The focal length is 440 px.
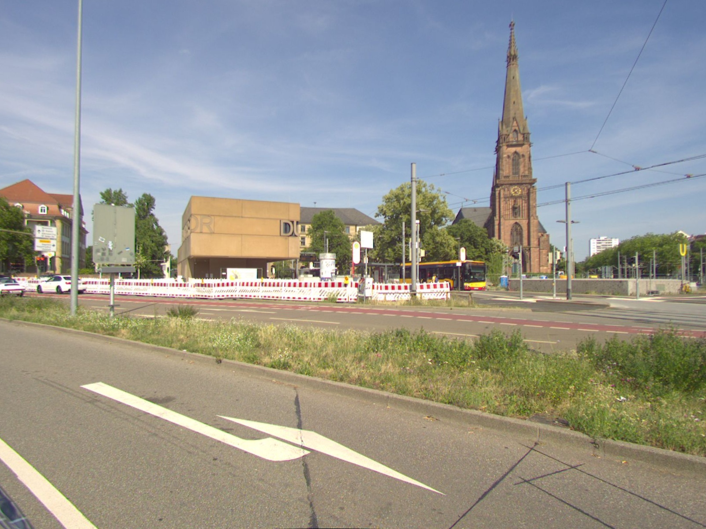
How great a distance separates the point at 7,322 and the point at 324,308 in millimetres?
11315

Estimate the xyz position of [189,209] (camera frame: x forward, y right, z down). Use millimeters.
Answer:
(36387, -13839, -4517)

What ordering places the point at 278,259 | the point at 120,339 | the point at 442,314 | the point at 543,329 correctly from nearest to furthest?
1. the point at 120,339
2. the point at 543,329
3. the point at 442,314
4. the point at 278,259

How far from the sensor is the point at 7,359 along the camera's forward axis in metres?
7.23

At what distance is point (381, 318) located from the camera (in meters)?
15.1

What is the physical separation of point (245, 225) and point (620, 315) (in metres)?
27.1

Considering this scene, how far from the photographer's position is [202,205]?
34.8 metres

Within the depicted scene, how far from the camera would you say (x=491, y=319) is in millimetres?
15174

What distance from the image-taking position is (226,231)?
35482 millimetres

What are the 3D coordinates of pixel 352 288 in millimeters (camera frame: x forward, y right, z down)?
(21181, -43, 1092)

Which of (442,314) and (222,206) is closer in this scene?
(442,314)

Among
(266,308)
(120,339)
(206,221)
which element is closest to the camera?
(120,339)

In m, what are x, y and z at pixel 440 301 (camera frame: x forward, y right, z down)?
(20.72, 4.05, 1.66)

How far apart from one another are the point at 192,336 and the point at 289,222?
28816mm

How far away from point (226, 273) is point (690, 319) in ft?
107

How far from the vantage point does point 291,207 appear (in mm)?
37915

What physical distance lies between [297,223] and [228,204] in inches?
241

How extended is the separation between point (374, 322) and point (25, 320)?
10218 millimetres

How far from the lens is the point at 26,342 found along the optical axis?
9084mm

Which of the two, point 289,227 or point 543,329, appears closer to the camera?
point 543,329

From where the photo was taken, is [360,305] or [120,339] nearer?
[120,339]

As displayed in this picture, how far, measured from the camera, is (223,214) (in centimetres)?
3543

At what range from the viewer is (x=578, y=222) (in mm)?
28406
